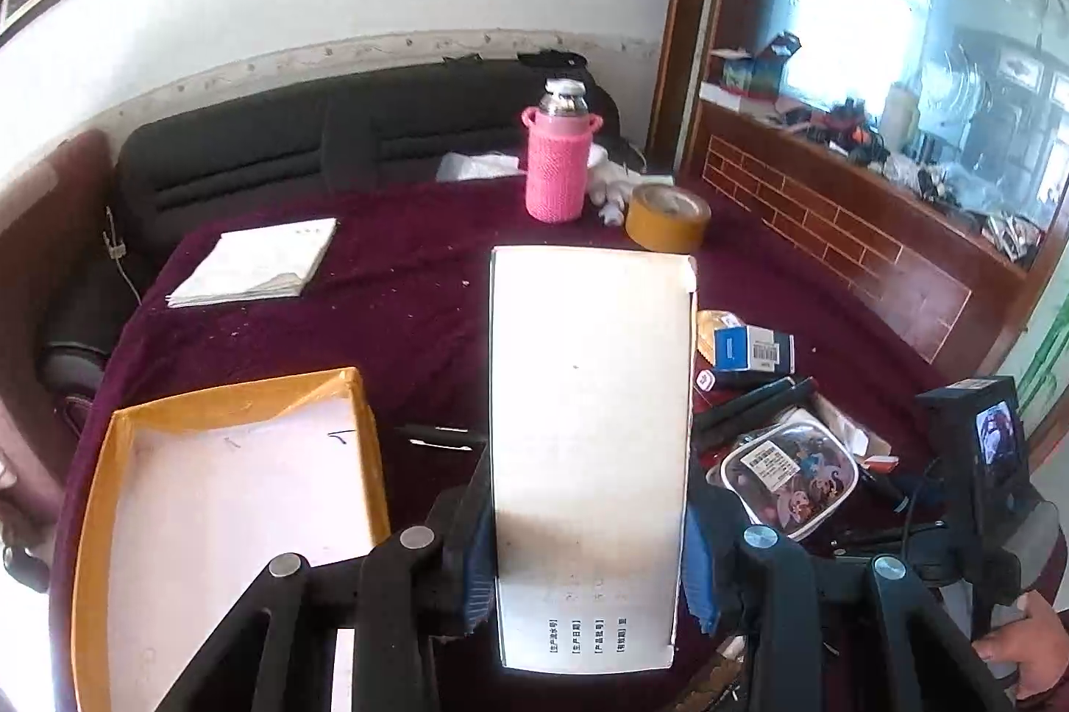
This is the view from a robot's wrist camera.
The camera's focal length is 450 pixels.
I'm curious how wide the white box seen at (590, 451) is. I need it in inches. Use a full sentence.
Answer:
The estimated width of the white box seen at (590, 451) is 1.7 in.
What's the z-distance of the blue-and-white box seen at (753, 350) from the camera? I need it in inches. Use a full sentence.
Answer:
From the lens, the blue-and-white box seen at (753, 350) is about 13.1 in away.
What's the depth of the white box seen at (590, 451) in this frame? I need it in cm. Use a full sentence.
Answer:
From the lens, the white box seen at (590, 451) is about 9.2 cm away.
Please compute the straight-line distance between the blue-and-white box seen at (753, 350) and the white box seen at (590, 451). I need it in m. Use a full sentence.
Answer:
Measured in 3D, the distance from the blue-and-white box seen at (753, 350) to the white box seen at (590, 451) is 0.276 m.
